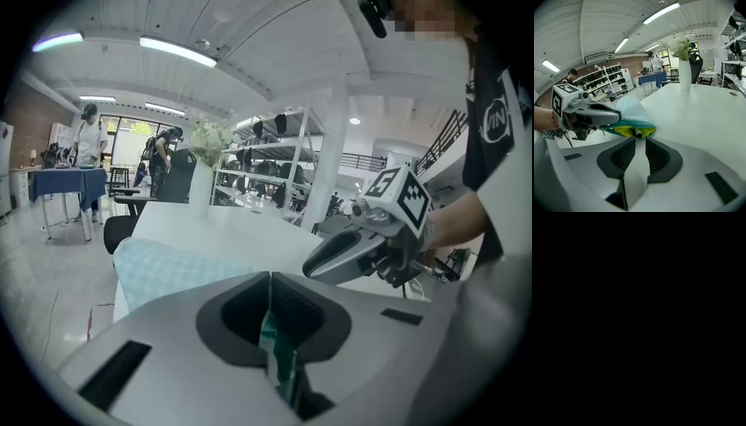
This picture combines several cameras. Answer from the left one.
Q1. For the white desk at pixel [242, 230] and the spot at [249, 99], which is farther from the camera? Use a full sentence.
A1. Looking at the white desk at pixel [242, 230] and the spot at [249, 99], the one further back is the spot at [249, 99].

Q2. For the spot at [182, 196] and the spot at [164, 225], which is farther from the camera? Use a full sentence.
A2. Looking at the spot at [182, 196] and the spot at [164, 225], the one further back is the spot at [182, 196].

Q3. For the spot at [312, 114] and the spot at [214, 111], which is farther from the camera? Use a full sentence.
A3. Looking at the spot at [312, 114] and the spot at [214, 111], the one further back is the spot at [214, 111].

Q4. For the spot at [292, 98] and the spot at [296, 122], which is farther from the camera? Use a full sentence.
A4. Looking at the spot at [292, 98] and the spot at [296, 122], the one further back is the spot at [292, 98].

